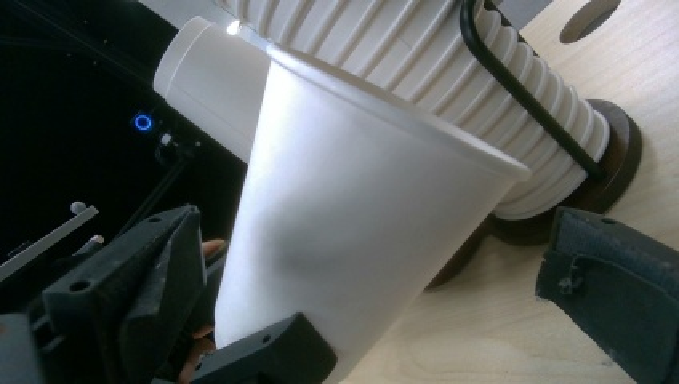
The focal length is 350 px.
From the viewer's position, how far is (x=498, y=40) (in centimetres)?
16.5

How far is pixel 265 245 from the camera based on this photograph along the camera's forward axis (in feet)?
0.332

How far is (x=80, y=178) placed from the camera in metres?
1.331

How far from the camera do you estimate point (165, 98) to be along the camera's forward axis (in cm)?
22.2

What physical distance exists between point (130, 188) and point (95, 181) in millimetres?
122

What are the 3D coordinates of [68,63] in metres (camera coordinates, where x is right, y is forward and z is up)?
(-1.080, 1.378, 0.514)

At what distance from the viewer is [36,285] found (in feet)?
0.467

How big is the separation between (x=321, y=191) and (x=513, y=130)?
0.130m

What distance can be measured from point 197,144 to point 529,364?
1526 millimetres

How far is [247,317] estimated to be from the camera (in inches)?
4.45

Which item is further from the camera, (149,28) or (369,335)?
(149,28)

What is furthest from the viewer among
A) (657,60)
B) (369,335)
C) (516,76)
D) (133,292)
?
(657,60)

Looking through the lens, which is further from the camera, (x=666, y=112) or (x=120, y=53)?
(x=120, y=53)

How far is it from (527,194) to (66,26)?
1653 mm

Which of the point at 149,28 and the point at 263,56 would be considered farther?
the point at 149,28

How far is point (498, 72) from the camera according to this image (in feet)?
0.520

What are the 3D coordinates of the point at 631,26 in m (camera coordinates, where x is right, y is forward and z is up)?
(0.201, 0.238, 0.114)

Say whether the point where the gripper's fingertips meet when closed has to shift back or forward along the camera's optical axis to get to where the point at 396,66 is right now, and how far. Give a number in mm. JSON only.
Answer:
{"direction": "forward", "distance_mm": 51}

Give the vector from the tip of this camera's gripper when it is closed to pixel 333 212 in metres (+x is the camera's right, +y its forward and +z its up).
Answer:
(-0.010, -0.025, 0.002)

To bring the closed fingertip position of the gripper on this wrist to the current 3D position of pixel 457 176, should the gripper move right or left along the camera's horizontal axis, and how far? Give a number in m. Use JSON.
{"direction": "right", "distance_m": 0.019}

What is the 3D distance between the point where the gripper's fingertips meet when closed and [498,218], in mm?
147

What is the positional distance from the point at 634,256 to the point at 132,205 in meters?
1.590

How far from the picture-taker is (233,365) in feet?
0.325

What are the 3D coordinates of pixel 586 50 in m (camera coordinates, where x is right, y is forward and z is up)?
(0.189, 0.263, 0.108)

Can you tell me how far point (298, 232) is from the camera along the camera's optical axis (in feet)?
0.305

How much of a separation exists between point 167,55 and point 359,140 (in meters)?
0.184

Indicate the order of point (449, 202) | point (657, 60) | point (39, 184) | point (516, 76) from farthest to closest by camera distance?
point (39, 184)
point (657, 60)
point (516, 76)
point (449, 202)
